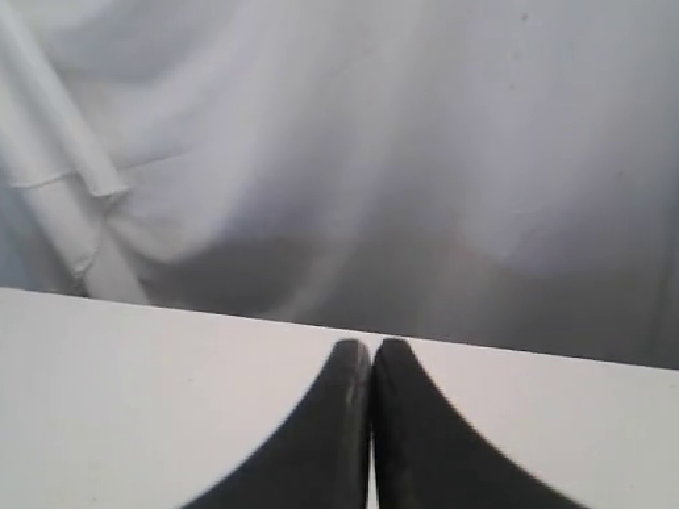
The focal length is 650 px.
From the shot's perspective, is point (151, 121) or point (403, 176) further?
point (151, 121)

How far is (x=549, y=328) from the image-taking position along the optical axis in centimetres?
71.7

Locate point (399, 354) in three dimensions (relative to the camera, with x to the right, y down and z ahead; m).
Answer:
(0.011, 0.018, 0.115)

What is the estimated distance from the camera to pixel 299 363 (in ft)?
1.977

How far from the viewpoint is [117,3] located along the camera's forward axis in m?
0.779

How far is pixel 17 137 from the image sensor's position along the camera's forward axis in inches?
36.01

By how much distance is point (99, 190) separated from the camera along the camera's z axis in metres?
0.931

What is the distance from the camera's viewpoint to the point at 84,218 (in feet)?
3.248

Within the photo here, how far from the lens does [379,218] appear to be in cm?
75.3

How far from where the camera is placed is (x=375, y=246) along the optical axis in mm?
779

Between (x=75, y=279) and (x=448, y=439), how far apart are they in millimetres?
1036

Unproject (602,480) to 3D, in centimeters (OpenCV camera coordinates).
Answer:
(17.5, 15.1, 43.3)

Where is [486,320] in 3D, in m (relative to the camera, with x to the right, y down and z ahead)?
(0.172, 0.077, 0.758)

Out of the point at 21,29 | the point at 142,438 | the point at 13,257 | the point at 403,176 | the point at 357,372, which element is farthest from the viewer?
the point at 13,257

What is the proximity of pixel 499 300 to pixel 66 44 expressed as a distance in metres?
0.638

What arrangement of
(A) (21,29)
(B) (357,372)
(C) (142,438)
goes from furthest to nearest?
(A) (21,29) > (C) (142,438) > (B) (357,372)

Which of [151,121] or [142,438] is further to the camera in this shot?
[151,121]

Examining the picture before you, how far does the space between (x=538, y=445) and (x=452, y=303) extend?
1.027ft

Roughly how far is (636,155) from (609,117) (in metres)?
0.042

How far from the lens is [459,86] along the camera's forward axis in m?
0.618

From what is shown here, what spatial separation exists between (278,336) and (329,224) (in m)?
0.191

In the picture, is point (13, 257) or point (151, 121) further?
point (13, 257)

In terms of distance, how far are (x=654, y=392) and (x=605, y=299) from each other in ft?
0.636
